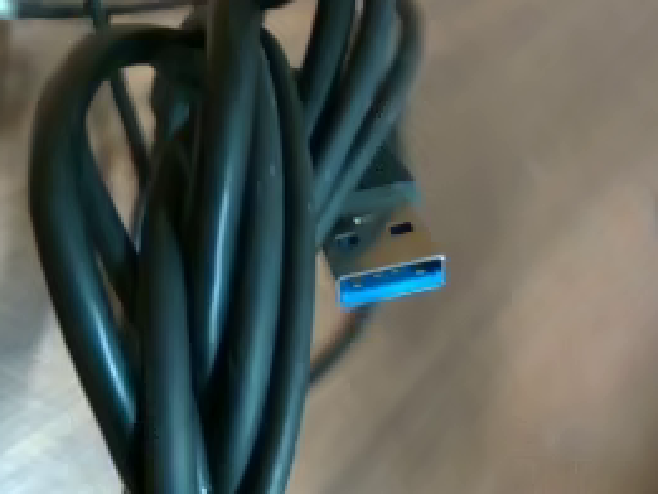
Prompt: distance the point at (x=452, y=402) and the point at (x=646, y=316)
Answer in cm.
Response: 14.9

Prompt: distance the point at (x=175, y=399) and the point at (x=631, y=376)
Answer in cm.
Response: 38.5

Prompt: distance the point at (x=583, y=296) and the point at (x=616, y=326)
Answer in cm.
Response: 3.6

Prompt: In terms of distance from the camera, does the point at (x=646, y=316) exceed the point at (x=452, y=402)? Yes or no?
Response: Yes

Prompt: i need the depth for the point at (x=583, y=296)
Answer in cm.
Response: 37.9

Prompt: Please report the distance between the lens and the point at (x=631, y=376). Answer in cm.
Response: 42.1

